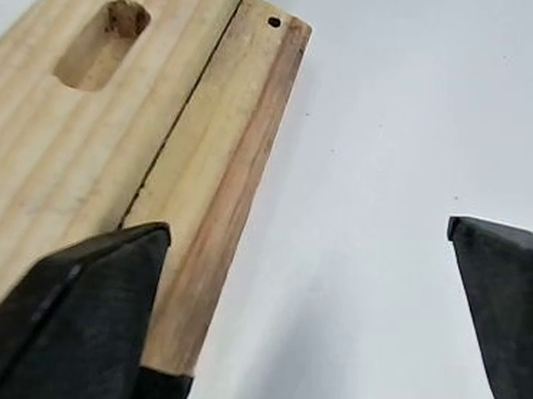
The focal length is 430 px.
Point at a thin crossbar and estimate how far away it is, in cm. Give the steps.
Position in the image: (221, 164)
Edges: (155, 166), (251, 199)
Span in the image = sqrt((251 - 155)**2 + (199 - 166)**2) = 102 px
Actual span ~ 2.7 cm
Distance from the camera = focal length * actual span / span in the image = 430 * 2.7 / 102 = 11.4 cm
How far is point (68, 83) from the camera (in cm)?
11.7
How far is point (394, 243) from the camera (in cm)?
15.4
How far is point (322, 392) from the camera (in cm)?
12.3
